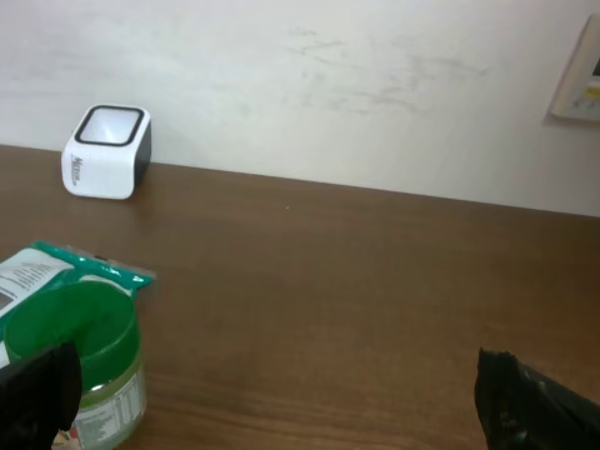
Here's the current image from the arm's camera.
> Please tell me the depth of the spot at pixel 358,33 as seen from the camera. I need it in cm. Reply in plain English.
The scene depth at the spot at pixel 358,33 is 53.1 centimeters.
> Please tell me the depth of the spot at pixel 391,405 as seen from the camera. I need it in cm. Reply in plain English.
The scene depth at the spot at pixel 391,405 is 29.5 centimeters.
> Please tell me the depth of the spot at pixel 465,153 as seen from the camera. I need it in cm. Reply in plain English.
The scene depth at the spot at pixel 465,153 is 60.9 centimeters.
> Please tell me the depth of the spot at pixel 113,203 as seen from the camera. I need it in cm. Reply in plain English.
The scene depth at the spot at pixel 113,203 is 49.5 centimeters.
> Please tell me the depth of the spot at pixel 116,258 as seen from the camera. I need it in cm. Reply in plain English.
The scene depth at the spot at pixel 116,258 is 39.9 centimeters.
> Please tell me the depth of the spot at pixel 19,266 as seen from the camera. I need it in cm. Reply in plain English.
The scene depth at the spot at pixel 19,266 is 33.4 centimeters.
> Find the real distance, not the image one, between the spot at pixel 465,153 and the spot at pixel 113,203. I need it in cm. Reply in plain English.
The real-world distance between the spot at pixel 465,153 and the spot at pixel 113,203 is approximately 49.6 centimeters.
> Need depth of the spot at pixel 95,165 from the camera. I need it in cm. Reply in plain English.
Along the camera's viewing axis, the spot at pixel 95,165 is 47.7 centimeters out.
